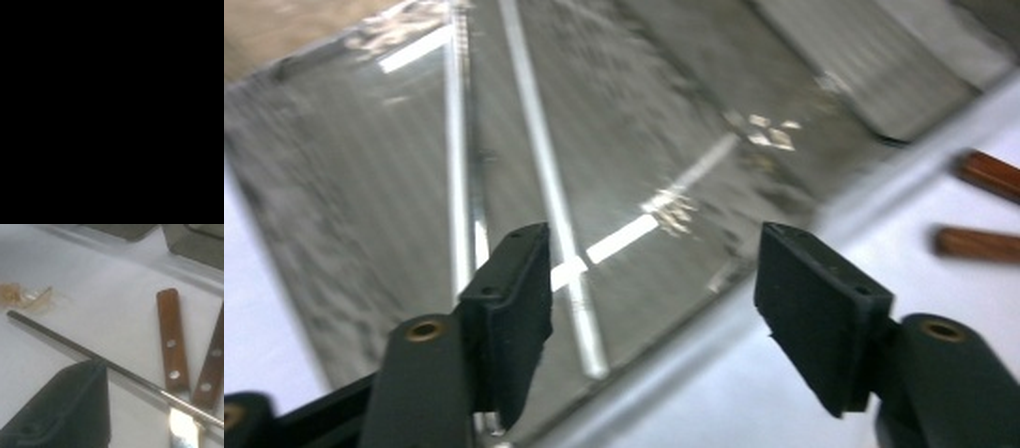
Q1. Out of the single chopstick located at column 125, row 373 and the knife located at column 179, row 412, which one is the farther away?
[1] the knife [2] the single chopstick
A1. [2] the single chopstick

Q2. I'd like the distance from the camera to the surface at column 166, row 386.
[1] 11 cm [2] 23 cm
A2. [2] 23 cm

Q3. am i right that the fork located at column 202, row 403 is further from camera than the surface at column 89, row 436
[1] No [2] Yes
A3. [2] Yes

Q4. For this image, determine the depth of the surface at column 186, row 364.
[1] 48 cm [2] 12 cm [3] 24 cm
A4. [3] 24 cm

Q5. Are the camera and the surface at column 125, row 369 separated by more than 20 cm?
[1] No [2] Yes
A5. [2] Yes

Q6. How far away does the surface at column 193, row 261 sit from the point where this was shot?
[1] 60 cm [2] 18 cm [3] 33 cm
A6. [3] 33 cm

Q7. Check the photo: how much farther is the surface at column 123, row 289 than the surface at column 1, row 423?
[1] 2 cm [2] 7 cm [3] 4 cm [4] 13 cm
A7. [2] 7 cm

